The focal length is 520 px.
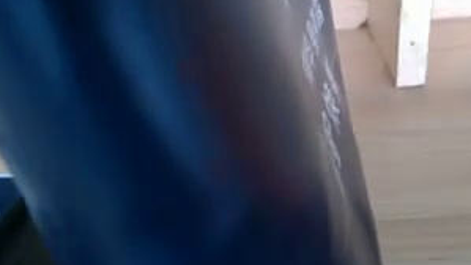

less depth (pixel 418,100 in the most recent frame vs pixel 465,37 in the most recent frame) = pixel 418,100 in the most recent frame
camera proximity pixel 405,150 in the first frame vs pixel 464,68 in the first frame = pixel 405,150 in the first frame
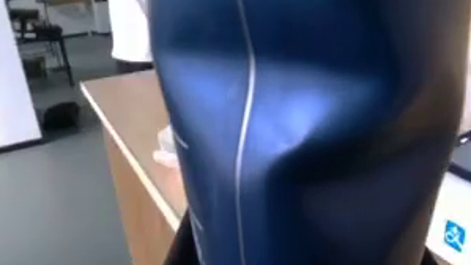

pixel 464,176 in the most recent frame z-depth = 32.1cm
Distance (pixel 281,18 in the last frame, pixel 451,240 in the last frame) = 31.8cm
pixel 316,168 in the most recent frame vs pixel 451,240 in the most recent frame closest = pixel 316,168 in the most recent frame
